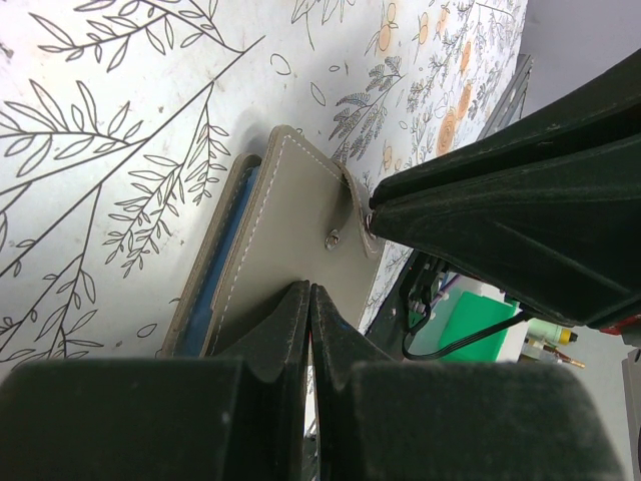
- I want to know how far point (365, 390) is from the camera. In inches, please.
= 1.3
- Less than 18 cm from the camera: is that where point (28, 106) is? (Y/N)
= Y.
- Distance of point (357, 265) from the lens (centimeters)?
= 18.7
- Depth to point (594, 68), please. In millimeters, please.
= 478
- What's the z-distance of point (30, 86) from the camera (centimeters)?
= 7.1
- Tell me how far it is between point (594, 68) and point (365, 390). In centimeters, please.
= 60.6
